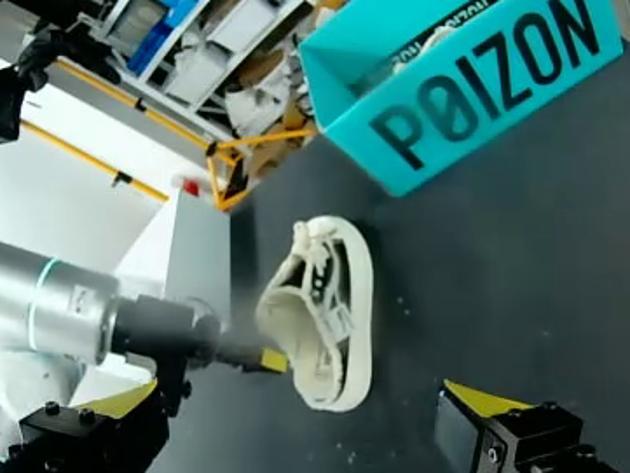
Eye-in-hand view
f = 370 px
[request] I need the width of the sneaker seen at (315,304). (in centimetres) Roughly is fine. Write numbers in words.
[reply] Fourteen centimetres.
